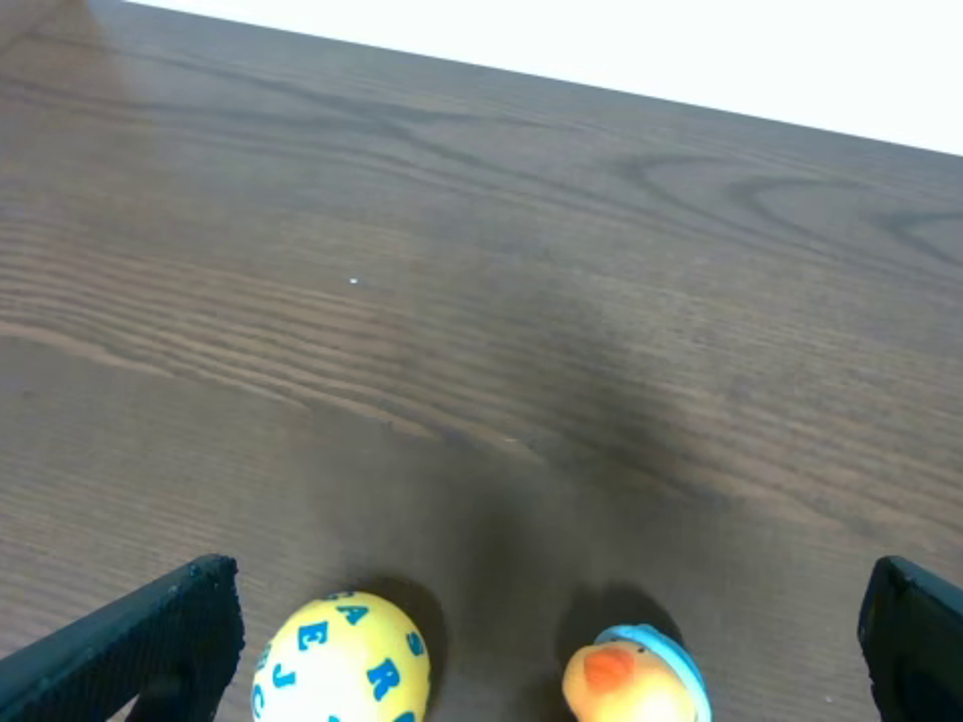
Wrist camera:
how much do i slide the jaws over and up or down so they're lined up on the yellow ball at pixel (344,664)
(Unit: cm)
7.0cm left and 12.6cm down
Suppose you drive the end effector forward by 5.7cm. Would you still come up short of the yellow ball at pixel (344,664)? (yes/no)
yes
